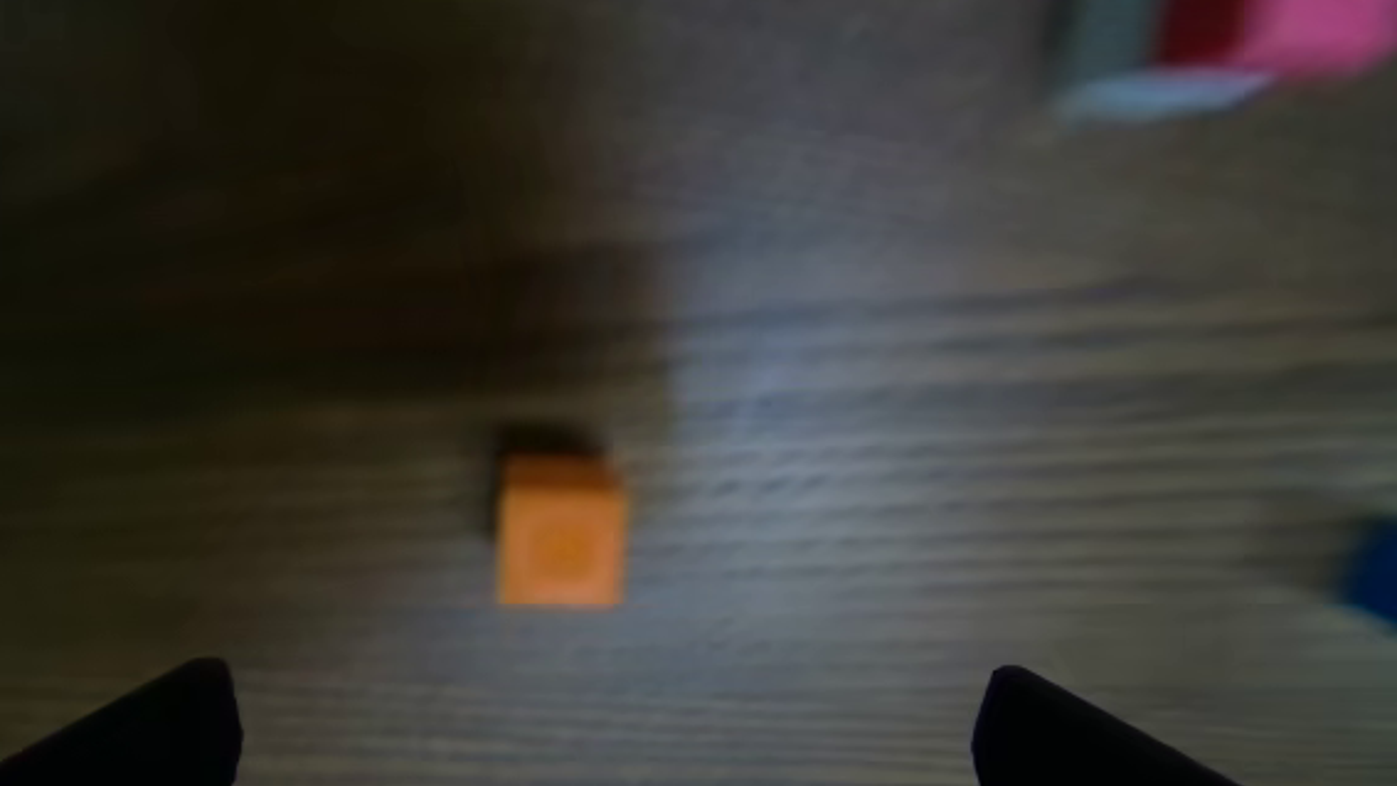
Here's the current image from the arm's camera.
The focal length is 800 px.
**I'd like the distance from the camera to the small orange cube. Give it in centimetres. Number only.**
17.5

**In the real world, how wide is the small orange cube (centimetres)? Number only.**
2.7

